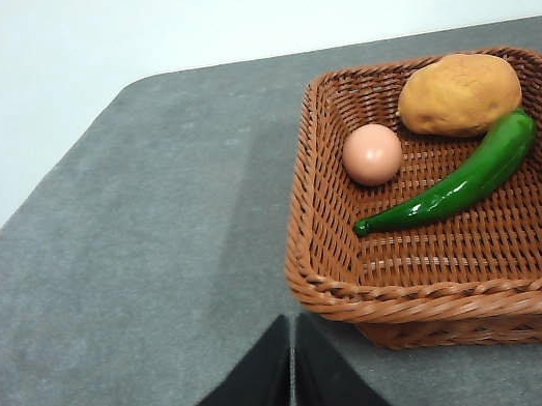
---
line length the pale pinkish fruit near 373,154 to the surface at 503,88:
119 millimeters
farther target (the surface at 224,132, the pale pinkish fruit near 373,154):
The surface at 224,132
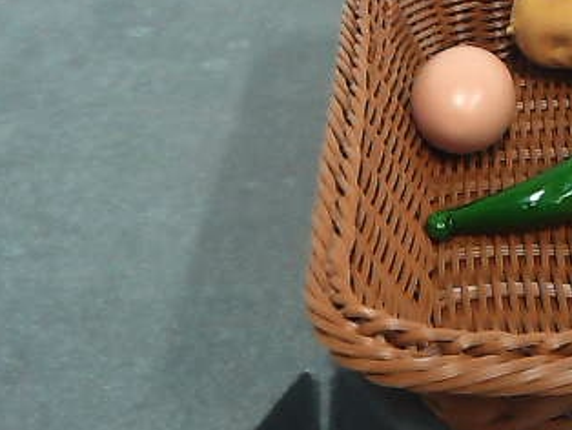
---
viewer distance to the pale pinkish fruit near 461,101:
326 millimeters
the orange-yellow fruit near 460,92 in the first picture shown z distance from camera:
349 millimeters
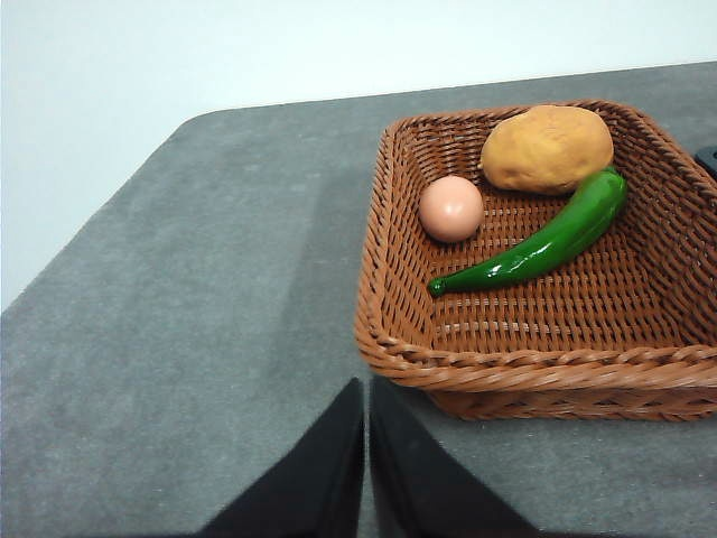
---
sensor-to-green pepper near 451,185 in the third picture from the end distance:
297 millimeters
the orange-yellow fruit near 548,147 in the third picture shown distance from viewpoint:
356 millimeters
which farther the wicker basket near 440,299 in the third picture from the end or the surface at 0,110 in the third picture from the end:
The surface at 0,110 in the third picture from the end
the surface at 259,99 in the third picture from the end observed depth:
582 millimeters
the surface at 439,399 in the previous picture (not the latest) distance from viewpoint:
226 millimeters
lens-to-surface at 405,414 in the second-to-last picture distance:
260 millimeters
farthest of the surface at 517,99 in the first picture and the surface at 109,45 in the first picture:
The surface at 109,45 in the first picture
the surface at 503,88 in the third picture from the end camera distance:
352 millimeters
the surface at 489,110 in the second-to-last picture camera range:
328 millimeters
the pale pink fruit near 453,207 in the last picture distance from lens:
330 millimeters
